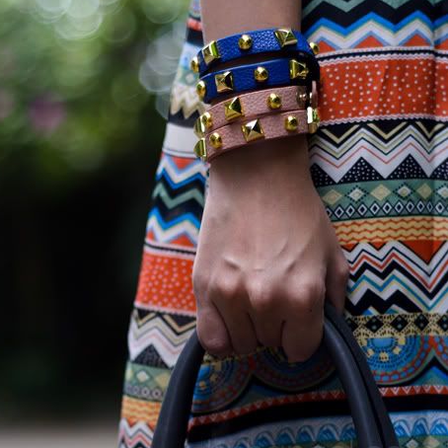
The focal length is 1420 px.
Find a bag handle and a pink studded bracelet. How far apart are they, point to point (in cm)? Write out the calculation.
Bag handle: at (367, 436), depth ≈ 71.4 cm
Pink studded bracelet: at (256, 131), depth ≈ 72.9 cm
Difference across the image ≈ 16.5 cm
Depth difference = 72.9 - 71.4 = 1.5 cm
Distance = √(difference across the image² + depth difference²) = √(16.5² + 1.5²) = 16.6 cm
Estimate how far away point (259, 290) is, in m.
0.72
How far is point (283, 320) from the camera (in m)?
0.73
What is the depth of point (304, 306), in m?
0.72
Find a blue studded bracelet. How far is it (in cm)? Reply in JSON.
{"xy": [251, 47], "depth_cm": 73.5}
